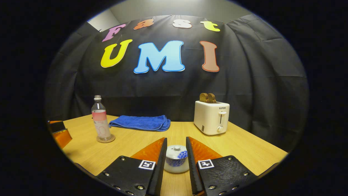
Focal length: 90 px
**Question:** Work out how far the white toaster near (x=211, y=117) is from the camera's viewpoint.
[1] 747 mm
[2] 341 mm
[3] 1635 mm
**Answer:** [2] 341 mm

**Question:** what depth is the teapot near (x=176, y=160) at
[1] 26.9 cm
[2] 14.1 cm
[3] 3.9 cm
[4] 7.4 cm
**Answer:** [2] 14.1 cm

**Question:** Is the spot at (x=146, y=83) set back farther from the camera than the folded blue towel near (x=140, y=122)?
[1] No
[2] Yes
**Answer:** [2] Yes

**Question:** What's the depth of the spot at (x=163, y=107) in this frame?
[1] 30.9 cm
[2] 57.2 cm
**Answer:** [2] 57.2 cm

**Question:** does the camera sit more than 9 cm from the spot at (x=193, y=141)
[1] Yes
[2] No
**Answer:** [1] Yes

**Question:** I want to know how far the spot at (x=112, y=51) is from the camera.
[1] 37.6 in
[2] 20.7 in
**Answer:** [2] 20.7 in

